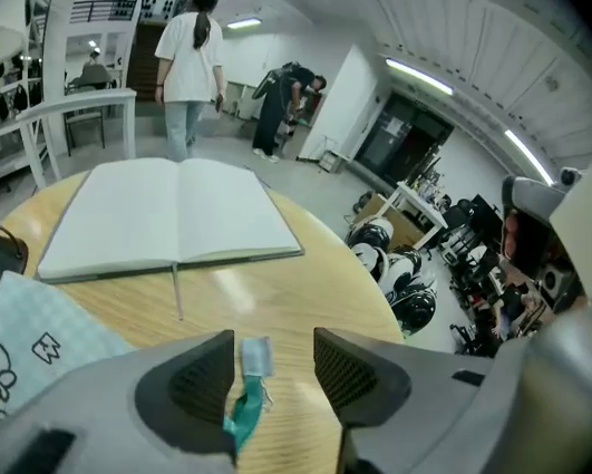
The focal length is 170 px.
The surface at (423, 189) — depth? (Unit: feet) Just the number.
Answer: 5.3
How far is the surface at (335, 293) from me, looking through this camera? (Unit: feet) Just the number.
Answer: 0.7
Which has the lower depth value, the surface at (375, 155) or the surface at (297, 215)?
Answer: surface at (297, 215)
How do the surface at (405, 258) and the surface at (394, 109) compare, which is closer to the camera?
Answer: surface at (405, 258)
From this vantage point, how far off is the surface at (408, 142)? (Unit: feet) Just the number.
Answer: 13.8
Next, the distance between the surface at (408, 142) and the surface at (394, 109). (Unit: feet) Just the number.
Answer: 3.3
